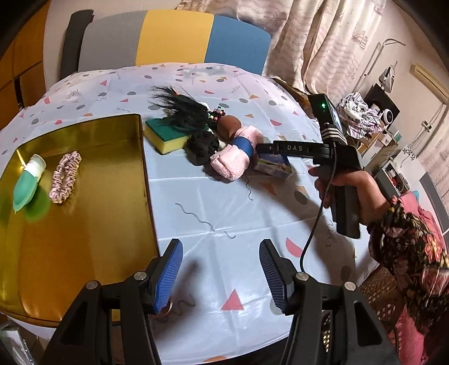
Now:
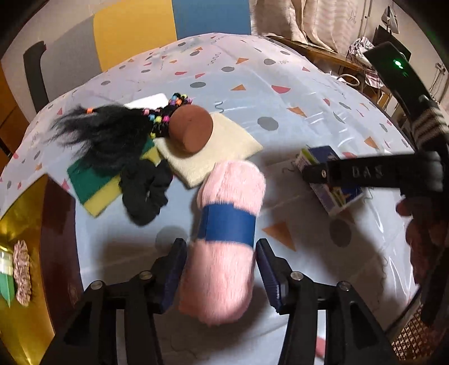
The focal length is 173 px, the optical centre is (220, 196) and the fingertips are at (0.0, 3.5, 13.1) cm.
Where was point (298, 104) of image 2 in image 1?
[284, 134]
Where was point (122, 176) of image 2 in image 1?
[198, 135]
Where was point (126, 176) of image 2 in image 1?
[202, 135]
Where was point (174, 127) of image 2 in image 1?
[225, 123]
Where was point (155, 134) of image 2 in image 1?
[207, 125]
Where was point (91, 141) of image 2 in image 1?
[175, 110]
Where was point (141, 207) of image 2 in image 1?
[206, 152]
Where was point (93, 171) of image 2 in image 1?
[170, 127]
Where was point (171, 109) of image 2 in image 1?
[217, 114]
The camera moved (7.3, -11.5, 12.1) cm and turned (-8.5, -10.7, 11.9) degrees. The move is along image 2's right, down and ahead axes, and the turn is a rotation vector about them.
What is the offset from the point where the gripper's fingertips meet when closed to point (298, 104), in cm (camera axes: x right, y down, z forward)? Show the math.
Same point in image 1: (284, 134)
Lens distortion: too large to triangulate
Depth by eye ≈ 24.9 cm
Right of the camera ≈ 13.6 cm
Down from the camera ≈ -16.1 cm
From the fingertips = (right, down, depth) - fingertips = (13.6, -16.1, 24.9) - (0.0, 3.5, 13.1) = (13.6, -19.6, 11.8) cm
Between the fingers? no
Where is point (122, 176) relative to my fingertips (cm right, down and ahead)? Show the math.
Same point in image 1: (198, 135)
Lens distortion: too large to triangulate
Depth by eye ≈ 13.6 cm
Right of the camera ≈ -8.8 cm
Down from the camera ≈ -1.7 cm
From the fingertips = (right, down, depth) - fingertips = (-8.8, -1.7, 13.6) - (0.0, 3.5, 13.1) = (-8.8, -5.2, 0.5) cm
Between the fingers? no
